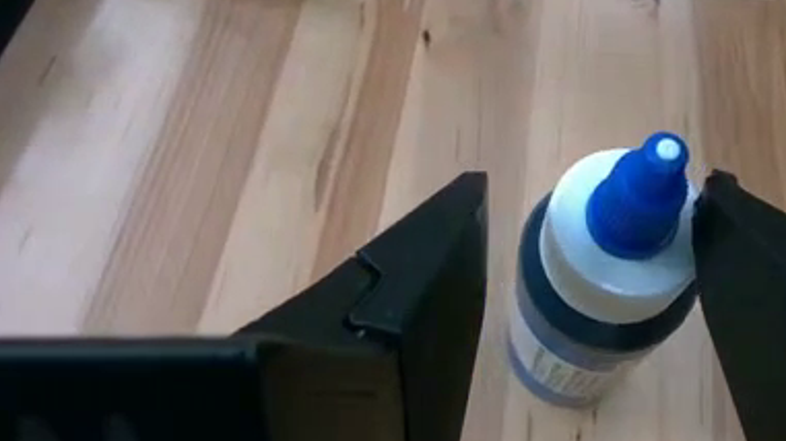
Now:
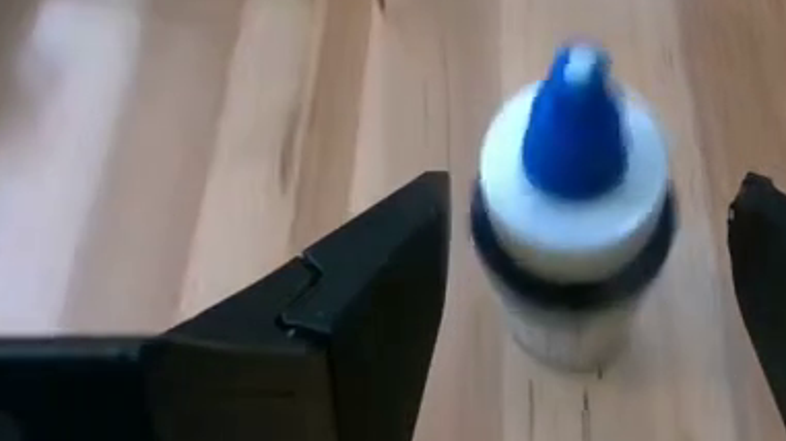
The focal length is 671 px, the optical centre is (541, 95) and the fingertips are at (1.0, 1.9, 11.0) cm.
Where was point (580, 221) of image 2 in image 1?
[626, 275]
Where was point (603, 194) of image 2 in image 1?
[649, 254]
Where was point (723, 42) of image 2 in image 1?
[737, 117]
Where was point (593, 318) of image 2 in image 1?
[605, 357]
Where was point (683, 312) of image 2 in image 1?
[676, 363]
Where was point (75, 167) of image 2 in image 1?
[120, 152]
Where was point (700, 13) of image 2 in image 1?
[719, 87]
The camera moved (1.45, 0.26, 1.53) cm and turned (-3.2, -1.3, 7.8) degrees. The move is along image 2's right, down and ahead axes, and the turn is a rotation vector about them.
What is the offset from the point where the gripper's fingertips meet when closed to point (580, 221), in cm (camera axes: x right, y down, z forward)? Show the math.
In image 1: (626, 275)
Lens distortion: small
With the camera's turn undone = (626, 275) rotated by (3.2, 1.3, -7.8) degrees = (661, 222)
Parallax in x = 661 − 580 = 81 px
Pixels from centre = 661 − 541 = 120 px
Depth = (focal length × move right − pixels from centre × move ahead) / parallax = (671 × 1.45 − 120 × 1.53) / 81 = (972.95 − 183.6) / 81 = 789.35 / 81 = 9.7 cm
Right of the camera = (x − centre x) × depth / focal length = (580 − 541) × 9.7 / 671 = 0.6 cm
Down from the camera = (y − centre y) × depth / focal length = (221 − 95) × 9.7 / 671 = 1.8 cm
Offset = (right, down, depth) − fingertips = (0.6, 1.8, 9.7) − (1.0, 1.9, 11.0) = (-0.4, -0.1, -1.3) cm
Would closing now pinch that exact spot? yes
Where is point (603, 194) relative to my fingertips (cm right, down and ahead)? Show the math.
In image 1: (649, 254)
Lens distortion: small
With the camera's turn undone = (649, 254) rotated by (3.2, 1.3, -7.8) degrees = (681, 199)
Parallax in x = 681 − 603 = 78 px
Pixels from centre = 681 − 541 = 140 px
Depth = (focal length × move right − pixels from centre × move ahead) / parallax = (671 × 1.45 − 140 × 1.53) / 78 = (972.95 − 214.2) / 78 = 758.75 / 78 = 9.7 cm
Right of the camera = (x − centre x) × depth / focal length = (603 − 541) × 9.7 / 671 = 0.9 cm
Down from the camera = (y − centre y) × depth / focal length = (194 − 95) × 9.7 / 671 = 1.4 cm
Offset = (right, down, depth) − fingertips = (0.9, 1.4, 9.7) − (1.0, 1.9, 11.0) = (-0.1, -0.5, -1.3) cm
Would closing now pinch that exact spot? yes
